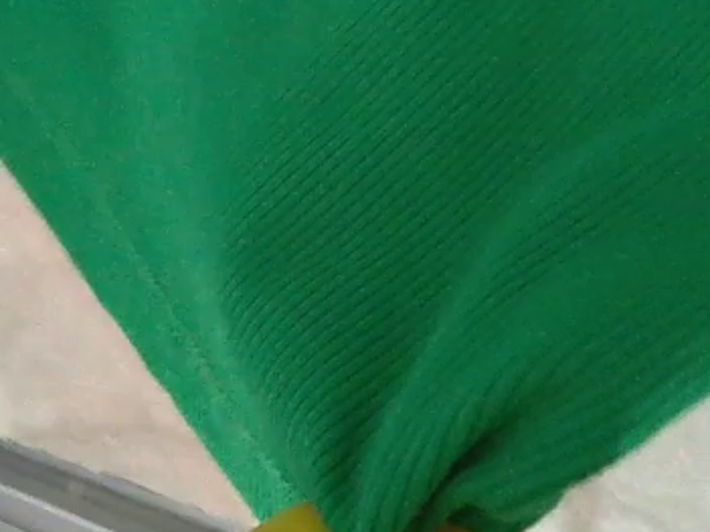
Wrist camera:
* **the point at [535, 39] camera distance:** 144 mm
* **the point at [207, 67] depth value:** 176 mm
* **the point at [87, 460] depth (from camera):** 274 mm
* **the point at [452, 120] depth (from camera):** 144 mm
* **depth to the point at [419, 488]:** 84 mm
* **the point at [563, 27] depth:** 144 mm
